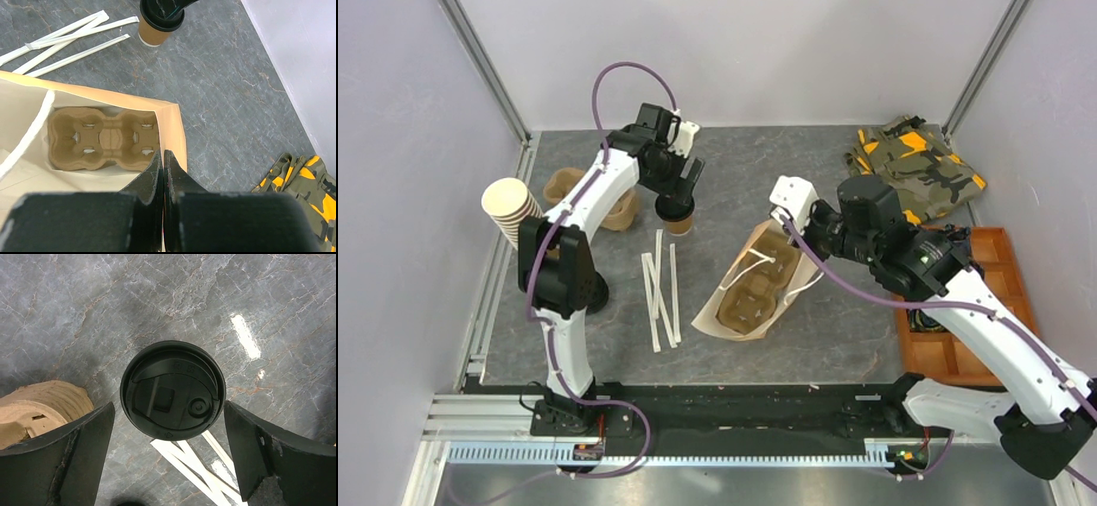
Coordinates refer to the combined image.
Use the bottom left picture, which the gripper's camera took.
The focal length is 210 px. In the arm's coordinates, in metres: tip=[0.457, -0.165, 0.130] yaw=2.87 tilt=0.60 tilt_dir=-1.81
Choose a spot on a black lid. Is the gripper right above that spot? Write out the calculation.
Black lid: at (172, 390)
Spot straight below the gripper: (169, 399)
Error right in the image ~ 0.003 m
Error up in the image ~ 0.008 m
Image right, in the arm's axes = (cos(yaw), sin(yaw)) = (cos(2.87), sin(2.87)) = (-0.963, 0.268)
Image up, in the arm's axes = (-sin(yaw), cos(yaw)) = (-0.268, -0.963)
Move = error right * image right + error up * image up = 0.003 * (-0.963, 0.268) + 0.008 * (-0.268, -0.963) = (-0.005, -0.007) m
Target = tip + move = (0.457, -0.165) + (-0.005, -0.007) = (0.452, -0.172) m
Length of the move = sqrt((-0.005)**2 + (-0.007)**2) = 0.009 m
Lined up (within 0.02 m)? 0.009 < 0.02, so yes
